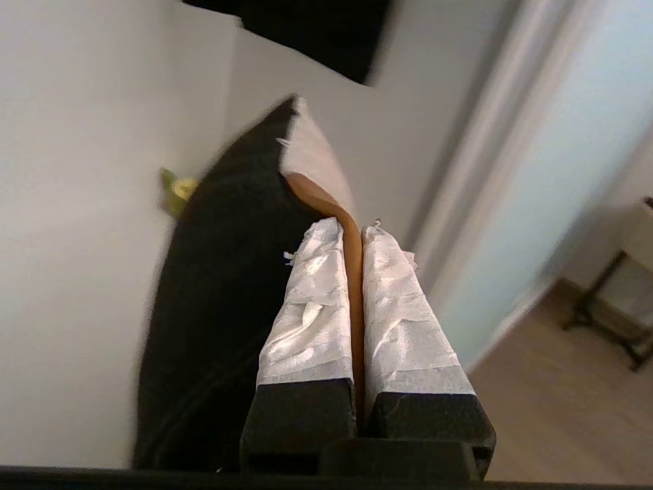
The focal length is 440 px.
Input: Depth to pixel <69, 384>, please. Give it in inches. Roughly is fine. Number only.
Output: 23
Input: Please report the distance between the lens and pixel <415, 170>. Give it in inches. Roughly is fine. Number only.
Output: 26
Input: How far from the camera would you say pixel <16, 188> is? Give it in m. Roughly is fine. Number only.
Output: 0.66
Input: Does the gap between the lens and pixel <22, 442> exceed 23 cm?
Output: yep
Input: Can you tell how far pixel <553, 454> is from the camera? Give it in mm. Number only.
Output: 1387
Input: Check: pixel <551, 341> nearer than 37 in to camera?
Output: nope
